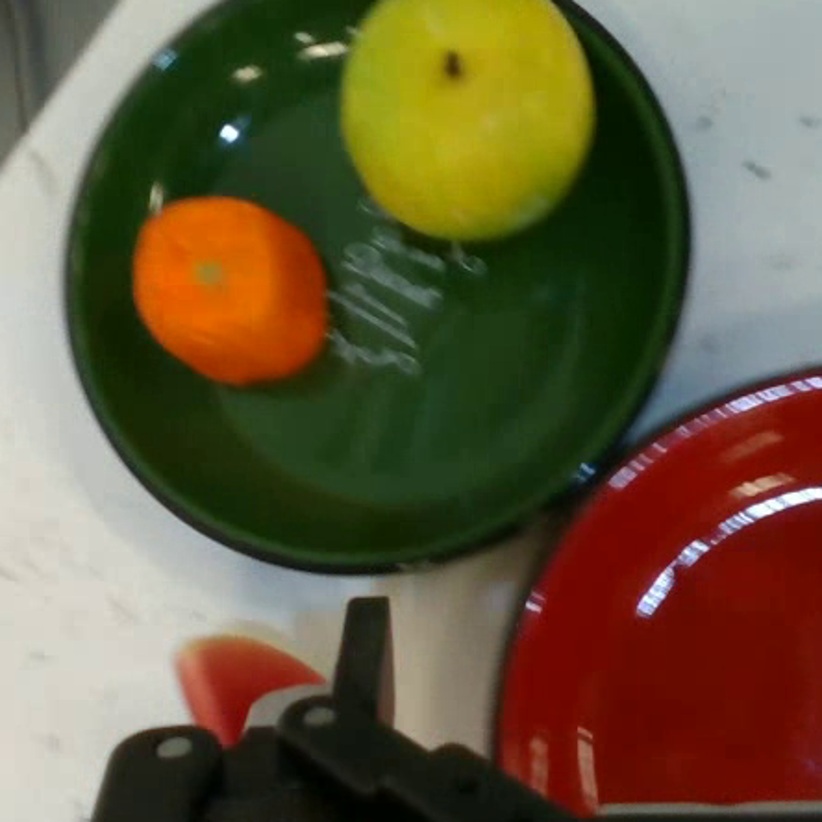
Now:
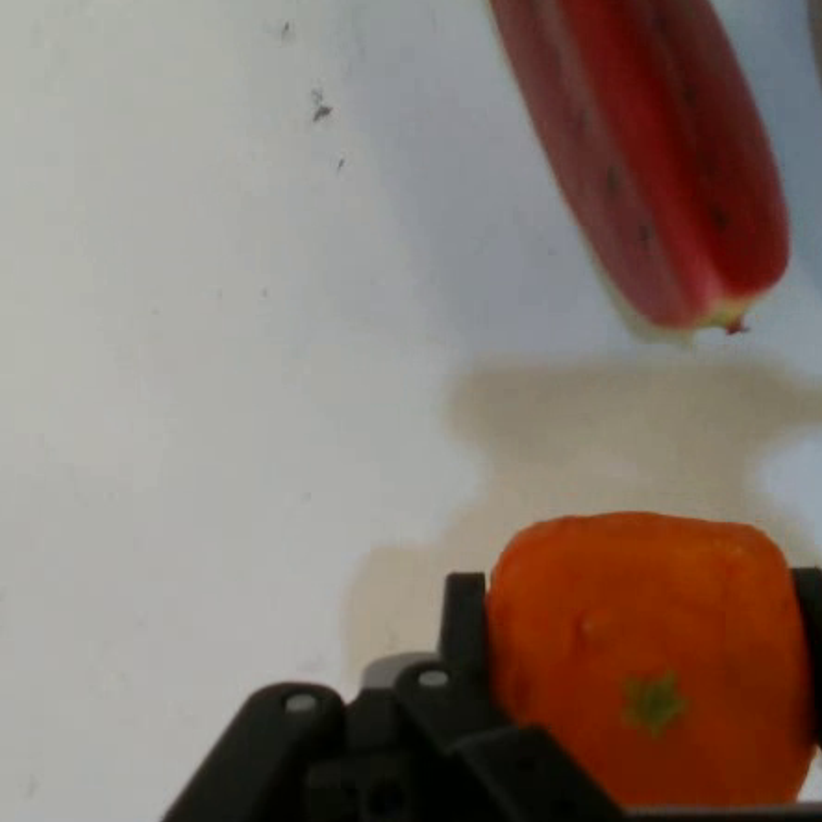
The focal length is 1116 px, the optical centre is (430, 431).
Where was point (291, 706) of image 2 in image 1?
on the gripper
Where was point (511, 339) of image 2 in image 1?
out of view
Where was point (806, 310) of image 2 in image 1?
out of view
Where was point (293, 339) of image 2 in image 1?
out of view
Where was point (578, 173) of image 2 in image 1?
out of view
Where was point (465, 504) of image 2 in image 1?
out of view
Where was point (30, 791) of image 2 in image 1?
out of view
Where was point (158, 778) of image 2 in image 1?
out of view
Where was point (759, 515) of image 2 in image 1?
out of view
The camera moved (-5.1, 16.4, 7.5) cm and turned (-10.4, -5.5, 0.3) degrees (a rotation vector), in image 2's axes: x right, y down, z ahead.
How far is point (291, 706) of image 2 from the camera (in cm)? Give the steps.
Match in image 1: it moves with the camera, so can't triangulate
Depth ≈ 13.5 cm
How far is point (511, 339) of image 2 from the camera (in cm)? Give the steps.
Match in image 1: out of view, so can't triangulate
Depth ≈ 33.4 cm
